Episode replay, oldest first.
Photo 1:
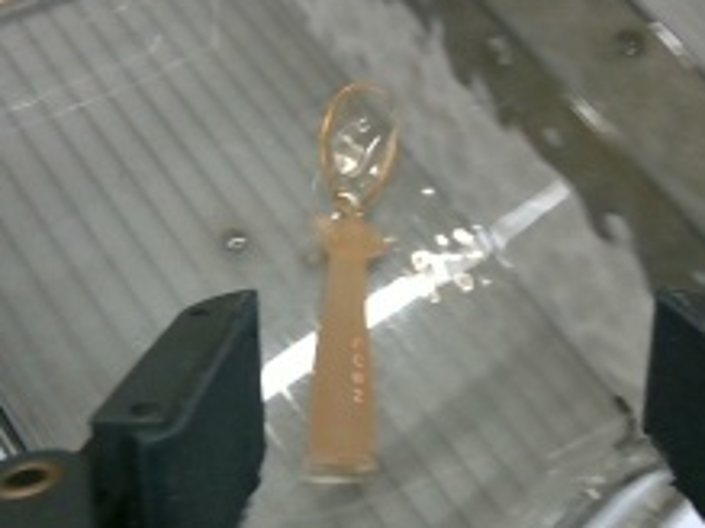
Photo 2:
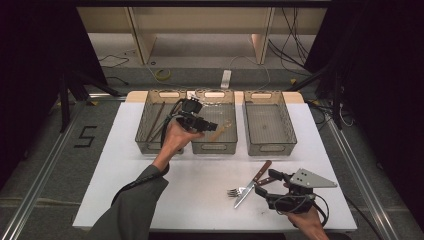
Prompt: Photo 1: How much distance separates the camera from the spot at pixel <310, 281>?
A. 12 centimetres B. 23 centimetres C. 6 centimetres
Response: B.

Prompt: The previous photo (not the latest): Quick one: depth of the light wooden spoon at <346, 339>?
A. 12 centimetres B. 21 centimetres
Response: B.

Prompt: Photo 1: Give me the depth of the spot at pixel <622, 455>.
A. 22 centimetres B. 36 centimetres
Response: A.

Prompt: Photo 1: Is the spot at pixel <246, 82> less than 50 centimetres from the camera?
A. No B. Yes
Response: B.

